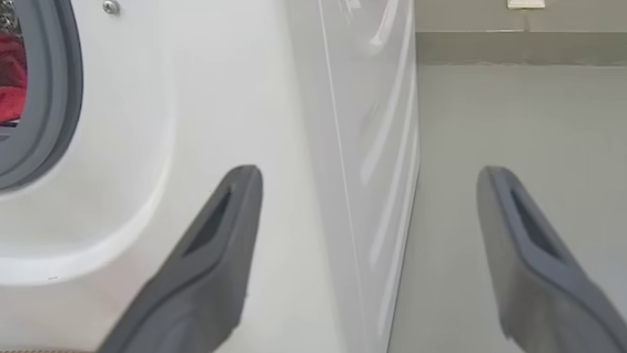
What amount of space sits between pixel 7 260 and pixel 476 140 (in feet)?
2.065

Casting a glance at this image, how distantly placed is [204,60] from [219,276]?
0.629 ft

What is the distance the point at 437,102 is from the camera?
36.27 inches

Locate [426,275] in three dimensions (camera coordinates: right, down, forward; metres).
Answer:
(0.131, 0.115, 0.646)

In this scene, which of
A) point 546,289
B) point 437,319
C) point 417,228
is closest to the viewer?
point 546,289

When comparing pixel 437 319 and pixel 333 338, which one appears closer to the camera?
pixel 333 338

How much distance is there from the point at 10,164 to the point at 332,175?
21.8cm

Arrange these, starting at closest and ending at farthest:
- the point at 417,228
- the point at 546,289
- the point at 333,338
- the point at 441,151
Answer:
the point at 546,289 → the point at 333,338 → the point at 417,228 → the point at 441,151

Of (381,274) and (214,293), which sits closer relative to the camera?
(214,293)

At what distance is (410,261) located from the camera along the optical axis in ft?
2.183

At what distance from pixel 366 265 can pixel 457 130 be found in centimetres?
47.8

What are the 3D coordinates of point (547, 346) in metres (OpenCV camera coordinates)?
(0.031, 0.022, 0.073)

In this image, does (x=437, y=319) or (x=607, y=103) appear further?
(x=607, y=103)

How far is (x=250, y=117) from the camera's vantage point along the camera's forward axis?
270 mm

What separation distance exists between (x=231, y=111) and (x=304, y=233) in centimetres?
8.7

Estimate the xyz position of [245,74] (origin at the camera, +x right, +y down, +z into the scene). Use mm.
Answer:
(-32, -47, 254)

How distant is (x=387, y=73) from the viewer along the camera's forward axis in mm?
472

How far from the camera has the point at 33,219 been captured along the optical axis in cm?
41.3

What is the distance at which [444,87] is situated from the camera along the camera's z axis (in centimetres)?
95.9

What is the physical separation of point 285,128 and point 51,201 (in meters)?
0.213

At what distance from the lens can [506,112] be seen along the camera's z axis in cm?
87.2

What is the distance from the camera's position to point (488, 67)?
99.1 centimetres

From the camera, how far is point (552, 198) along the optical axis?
0.713m
